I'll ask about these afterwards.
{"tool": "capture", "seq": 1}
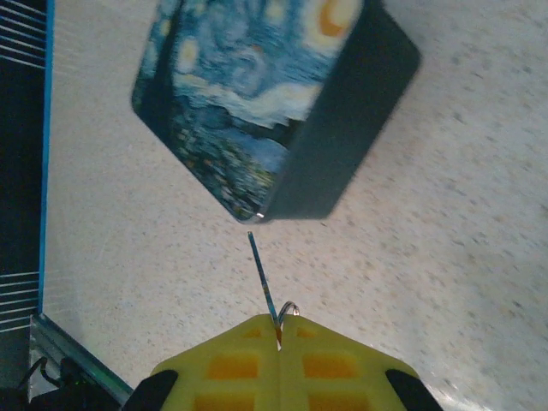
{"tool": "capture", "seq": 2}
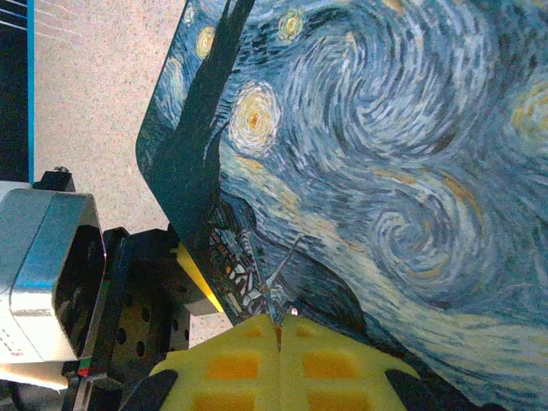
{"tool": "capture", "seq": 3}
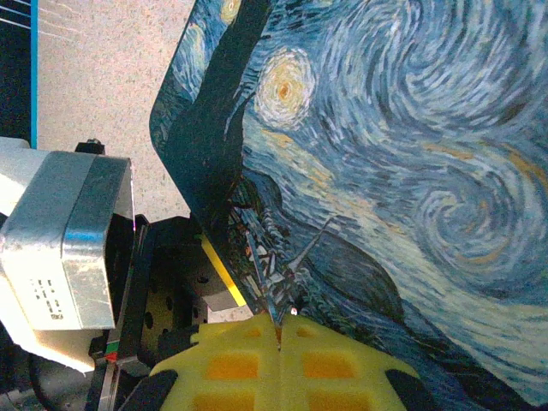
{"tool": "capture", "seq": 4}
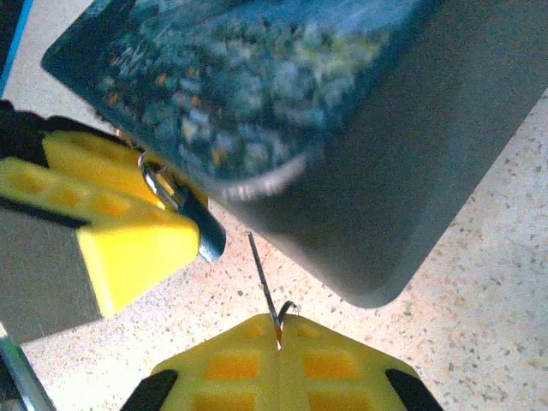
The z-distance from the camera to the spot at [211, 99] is 7 cm.
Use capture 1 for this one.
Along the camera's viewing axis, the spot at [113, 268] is 45 cm out.
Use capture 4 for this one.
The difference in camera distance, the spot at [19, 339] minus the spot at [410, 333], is -4 cm.
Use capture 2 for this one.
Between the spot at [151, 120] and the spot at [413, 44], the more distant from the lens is the spot at [151, 120].
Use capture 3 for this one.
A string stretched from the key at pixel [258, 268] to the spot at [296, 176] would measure 3 cm.
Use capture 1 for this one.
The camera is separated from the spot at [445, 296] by 18 cm.
